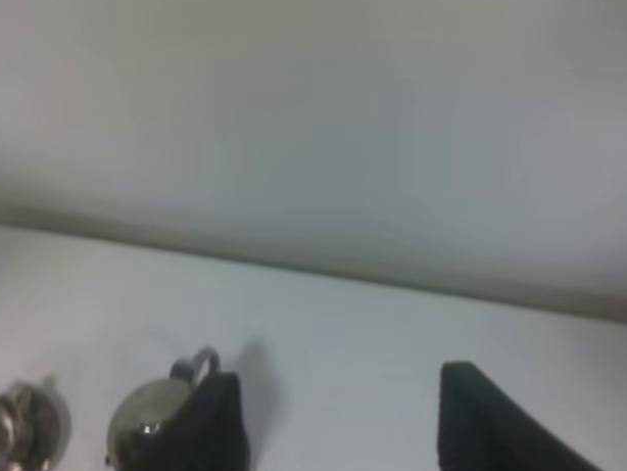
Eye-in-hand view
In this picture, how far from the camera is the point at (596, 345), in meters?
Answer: 0.514
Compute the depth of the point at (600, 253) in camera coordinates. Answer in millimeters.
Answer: 532
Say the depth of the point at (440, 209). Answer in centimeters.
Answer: 53.0
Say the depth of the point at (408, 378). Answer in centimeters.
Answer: 51.7
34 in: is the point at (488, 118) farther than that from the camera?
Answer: No.
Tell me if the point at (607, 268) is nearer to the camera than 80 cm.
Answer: Yes.
